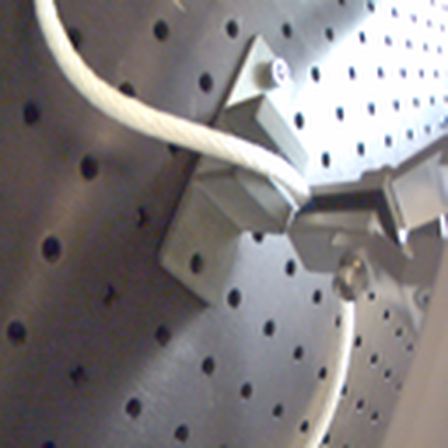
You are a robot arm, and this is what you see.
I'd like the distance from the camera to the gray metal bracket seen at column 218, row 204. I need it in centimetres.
14.5 cm.
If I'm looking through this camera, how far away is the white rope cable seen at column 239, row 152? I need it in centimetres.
11.4 cm.
